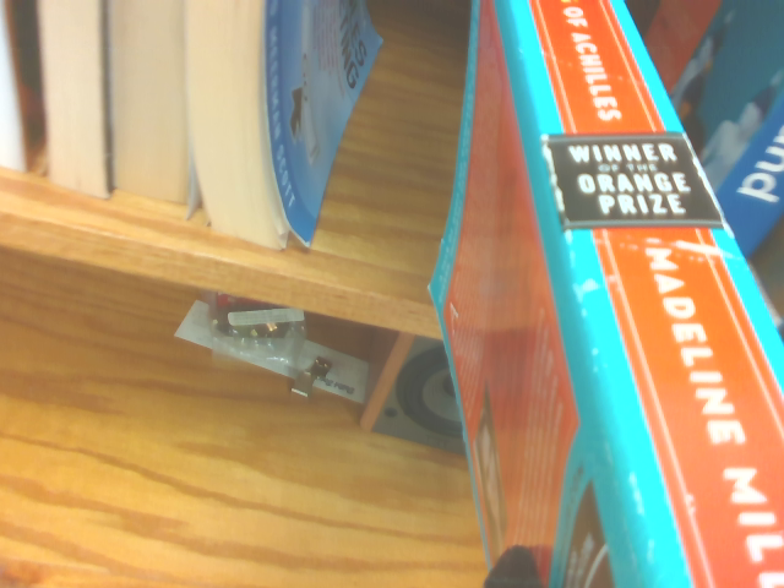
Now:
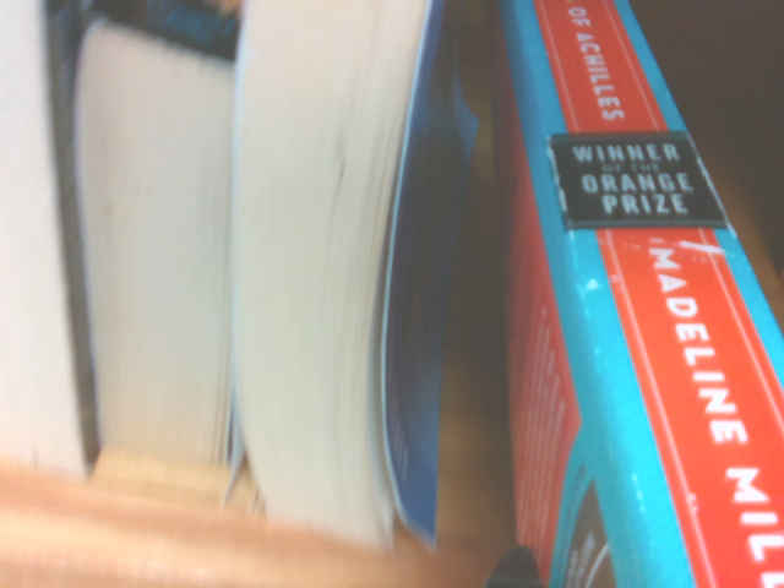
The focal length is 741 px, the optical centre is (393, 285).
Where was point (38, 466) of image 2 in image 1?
[80, 190]
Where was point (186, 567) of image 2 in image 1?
[164, 244]
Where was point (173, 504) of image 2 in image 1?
[156, 216]
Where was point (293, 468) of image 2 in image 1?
[223, 192]
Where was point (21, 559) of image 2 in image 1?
[73, 230]
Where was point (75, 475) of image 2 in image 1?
[101, 197]
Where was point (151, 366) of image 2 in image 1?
[144, 128]
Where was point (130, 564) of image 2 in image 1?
[133, 239]
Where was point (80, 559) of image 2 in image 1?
[105, 233]
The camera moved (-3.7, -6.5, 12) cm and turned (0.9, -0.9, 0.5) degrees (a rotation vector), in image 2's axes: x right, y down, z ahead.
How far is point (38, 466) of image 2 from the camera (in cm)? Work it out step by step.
In image 1: (80, 190)
Lens distortion: small
With the camera's turn undone = (80, 190) rotated by (-0.9, 0.9, -0.5) degrees = (93, 205)
Shift in y = 205 - 466 = -261 px
Pixels from centre = 205 - 285 = -80 px
Depth = (focal length · move down - pixels from centre · move ahead) / shift = (741 · (-6.5) - (-80) · 12) / (-261) = (-4816.5 - (-960)) / (-261) = -3856.5 / (-261) = 14.8 cm
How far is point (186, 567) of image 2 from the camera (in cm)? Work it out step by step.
In image 1: (164, 244)
Lens distortion: small
With the camera's turn undone = (164, 244) rotated by (-0.9, 0.9, -0.5) degrees = (177, 258)
Shift in y = 258 - 567 = -309 px
Pixels from centre = 258 - 285 = -27 px
Depth = (focal length · move down - pixels from centre · move ahead) / shift = (741 · (-6.5) - (-27) · 12) / (-309) = (-4816.5 - (-324)) / (-309) = -4492.5 / (-309) = 14.5 cm
